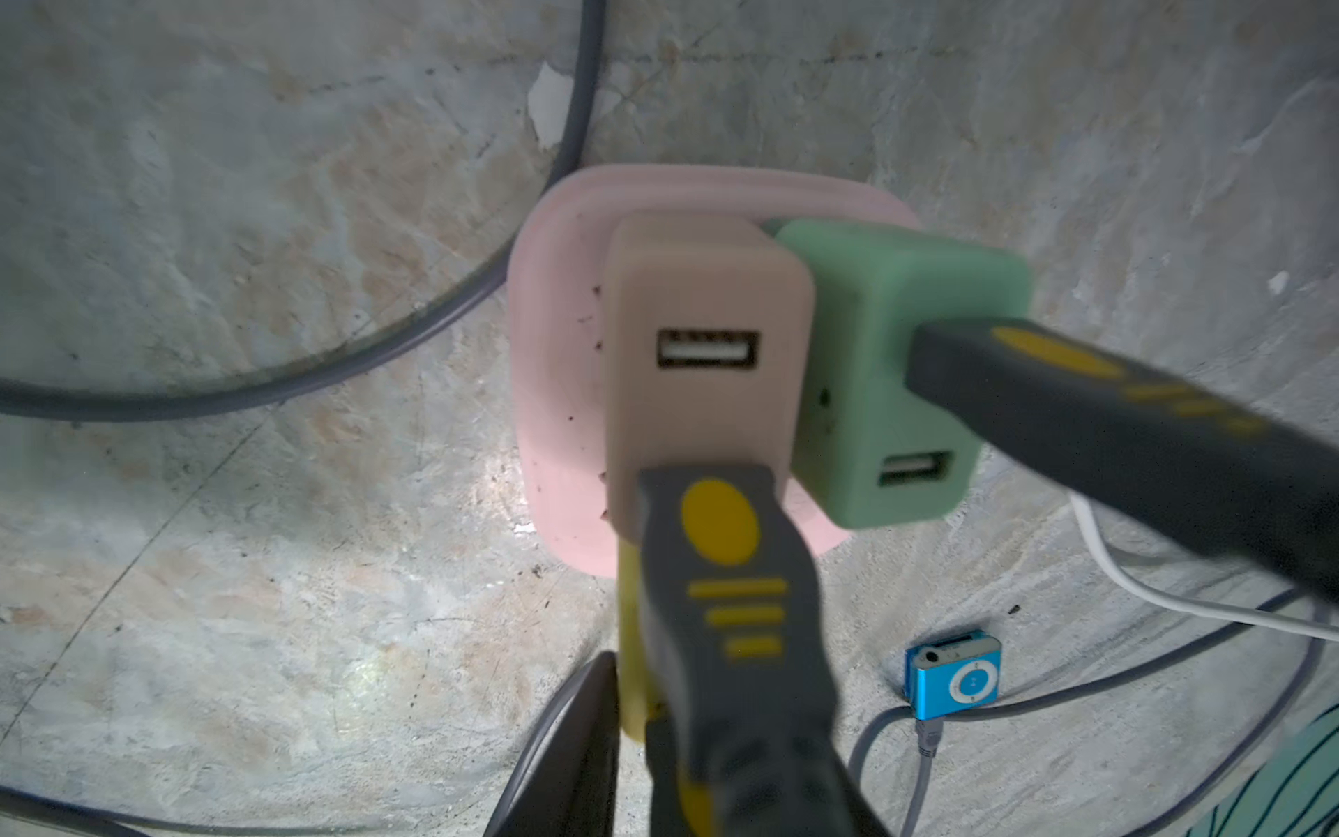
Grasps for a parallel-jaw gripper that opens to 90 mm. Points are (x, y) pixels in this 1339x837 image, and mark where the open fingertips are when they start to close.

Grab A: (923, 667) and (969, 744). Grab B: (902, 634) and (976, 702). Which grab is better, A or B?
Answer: B

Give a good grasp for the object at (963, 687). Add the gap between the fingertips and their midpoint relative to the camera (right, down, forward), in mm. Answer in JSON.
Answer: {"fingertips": [[879, 702], [1003, 672]], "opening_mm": 64, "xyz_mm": [123, 121, 222]}

